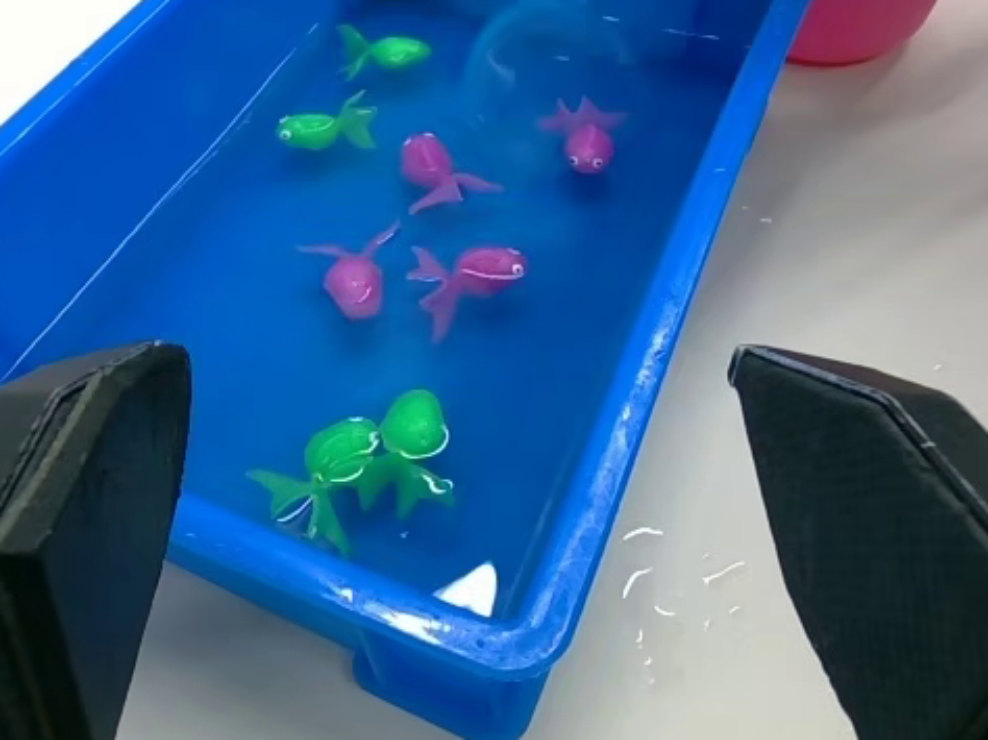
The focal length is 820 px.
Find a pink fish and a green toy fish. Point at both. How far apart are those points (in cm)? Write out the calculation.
Pink fish: pixel (426, 163), depth ≈ 28.3 cm
Green toy fish: pixel (309, 132), depth ≈ 29.9 cm
Offset across the image ≈ 4.5 cm
Depth offset = 29.9 − 28.3 = 1.6 cm
Total distance = √(offset across the image² + depth offset²) = √(4.5² + 1.6²) = 4.8 cm
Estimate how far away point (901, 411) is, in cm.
7.0
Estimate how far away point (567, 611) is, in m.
0.148
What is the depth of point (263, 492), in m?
0.228
